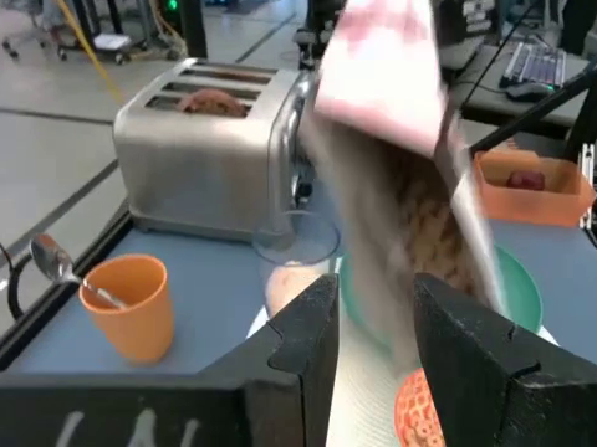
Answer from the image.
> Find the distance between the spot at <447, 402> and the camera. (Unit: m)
It's roughly 0.079 m from the lens.
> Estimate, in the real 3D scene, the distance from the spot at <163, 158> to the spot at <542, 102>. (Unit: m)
I get 0.636 m.
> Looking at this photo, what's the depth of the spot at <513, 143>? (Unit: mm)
That's 880 mm.
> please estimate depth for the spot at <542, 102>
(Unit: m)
Maybe 0.674 m.
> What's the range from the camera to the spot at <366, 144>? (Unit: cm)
The camera is 15.4 cm from the spot at <366, 144>.
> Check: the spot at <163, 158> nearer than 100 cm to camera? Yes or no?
yes
